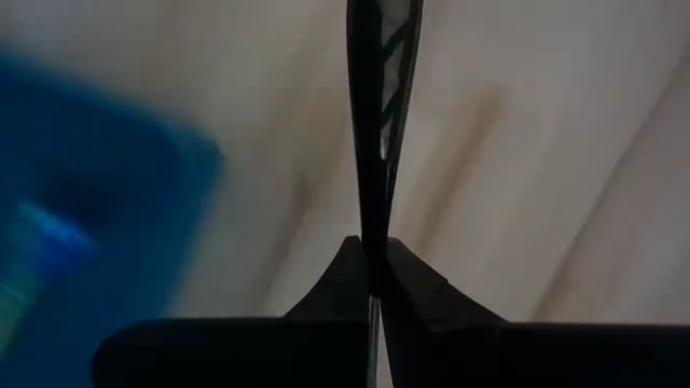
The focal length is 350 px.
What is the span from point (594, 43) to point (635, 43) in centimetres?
2.1

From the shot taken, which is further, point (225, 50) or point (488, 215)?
point (488, 215)

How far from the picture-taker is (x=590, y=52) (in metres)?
0.169

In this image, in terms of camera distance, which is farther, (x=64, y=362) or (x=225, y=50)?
(x=64, y=362)

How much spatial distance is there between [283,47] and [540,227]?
0.159m

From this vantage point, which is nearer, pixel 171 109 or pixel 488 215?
pixel 171 109

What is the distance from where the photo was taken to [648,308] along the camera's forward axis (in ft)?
0.653

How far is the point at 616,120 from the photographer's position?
176 mm

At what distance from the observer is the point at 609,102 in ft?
0.571

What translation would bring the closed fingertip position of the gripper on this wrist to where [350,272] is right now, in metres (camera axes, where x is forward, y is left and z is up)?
(-0.030, 0.009, 0.002)

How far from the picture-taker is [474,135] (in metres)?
0.173

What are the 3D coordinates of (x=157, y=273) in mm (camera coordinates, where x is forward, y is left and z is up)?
(175, 96, -38)

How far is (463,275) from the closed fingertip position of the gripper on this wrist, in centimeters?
9.6

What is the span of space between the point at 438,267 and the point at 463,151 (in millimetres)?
62

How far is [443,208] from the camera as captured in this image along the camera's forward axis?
0.179m

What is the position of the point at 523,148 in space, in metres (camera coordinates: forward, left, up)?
(0.176, -0.089, 0.025)

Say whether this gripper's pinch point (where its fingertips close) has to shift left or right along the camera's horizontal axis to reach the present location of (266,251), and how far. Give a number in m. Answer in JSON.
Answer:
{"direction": "left", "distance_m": 0.051}

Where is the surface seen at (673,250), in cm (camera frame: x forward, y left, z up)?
(19.3, -18.2, -3.0)

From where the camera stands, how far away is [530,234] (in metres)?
0.185

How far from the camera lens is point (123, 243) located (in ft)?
0.560

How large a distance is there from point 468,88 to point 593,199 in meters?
0.091

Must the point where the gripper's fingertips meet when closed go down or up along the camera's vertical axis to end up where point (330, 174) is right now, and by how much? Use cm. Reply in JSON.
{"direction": "up", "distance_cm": 3.0}

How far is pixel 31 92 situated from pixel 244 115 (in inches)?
3.71

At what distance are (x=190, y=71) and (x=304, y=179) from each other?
7.1 cm

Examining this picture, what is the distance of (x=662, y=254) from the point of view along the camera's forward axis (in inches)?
7.59
